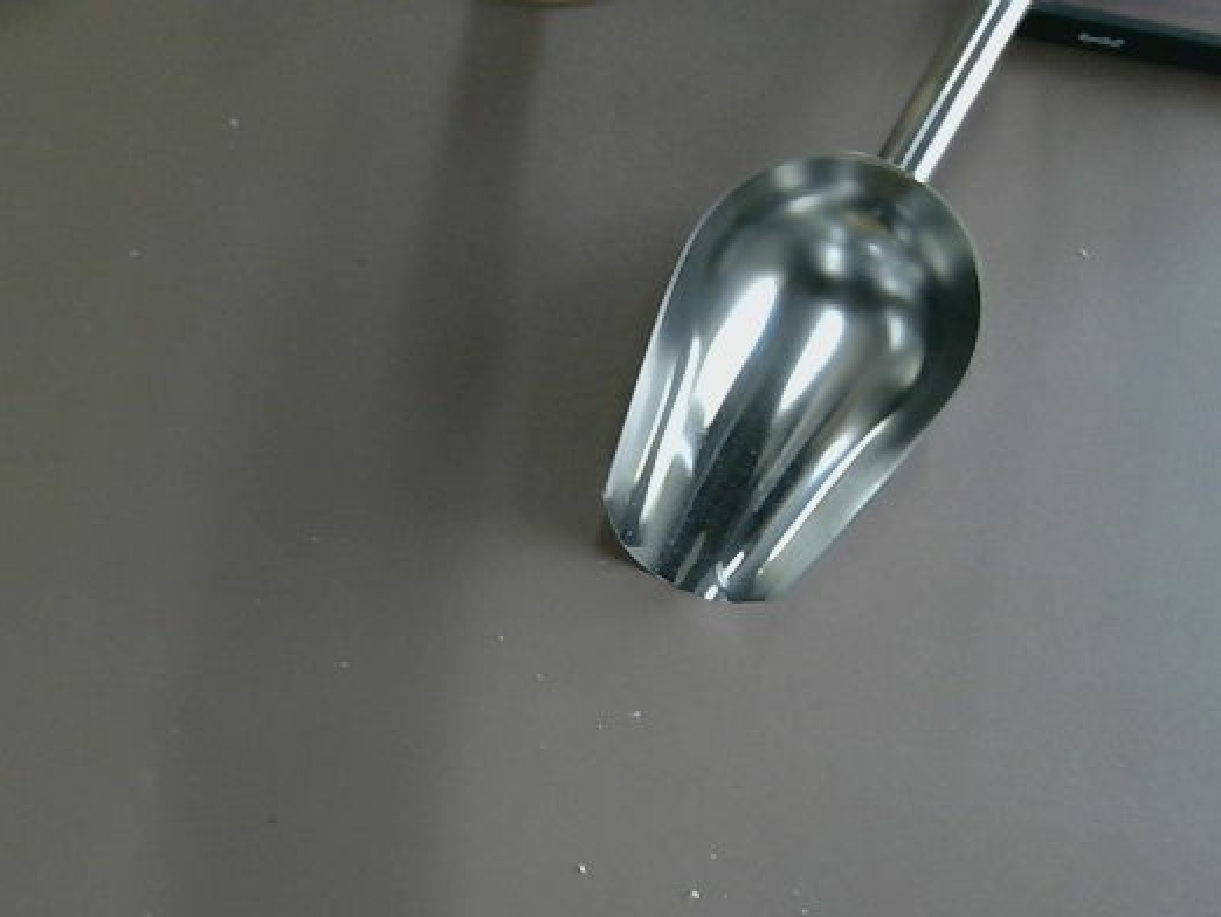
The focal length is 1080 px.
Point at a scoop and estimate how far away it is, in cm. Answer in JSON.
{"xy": [812, 340], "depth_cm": 35.3}
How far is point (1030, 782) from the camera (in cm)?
37.6
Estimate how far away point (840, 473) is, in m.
0.349
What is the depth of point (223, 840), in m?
0.365
